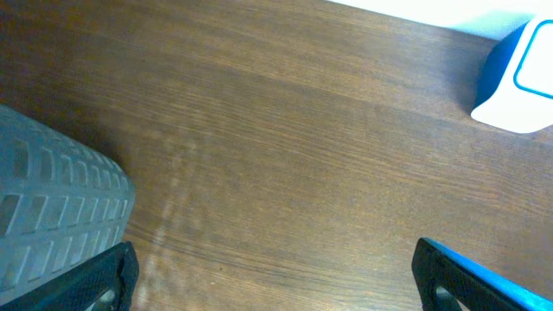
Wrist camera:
Query: Do we move right or left to line up with the grey ribbed basket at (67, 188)?
Result: Easy: left.
Query: How far ahead of your fingertips is the grey ribbed basket, counting only the way the gripper faces?
Result: Around 11.8 cm to go.
